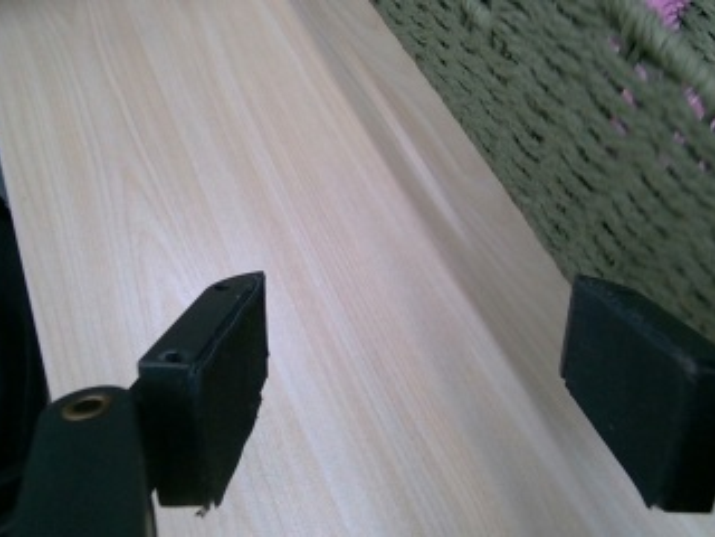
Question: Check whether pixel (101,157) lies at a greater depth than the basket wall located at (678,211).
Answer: yes

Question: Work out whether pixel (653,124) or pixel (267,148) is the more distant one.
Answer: pixel (267,148)

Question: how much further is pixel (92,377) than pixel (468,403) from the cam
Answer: 1.3 inches

